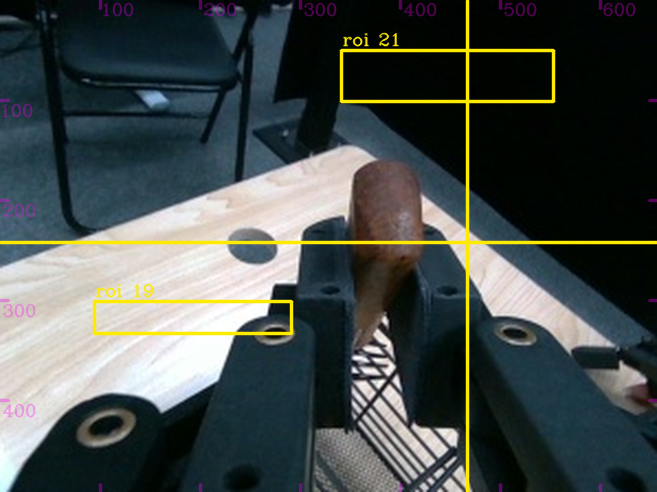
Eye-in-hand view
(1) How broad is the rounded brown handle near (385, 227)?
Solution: about 1.2 cm
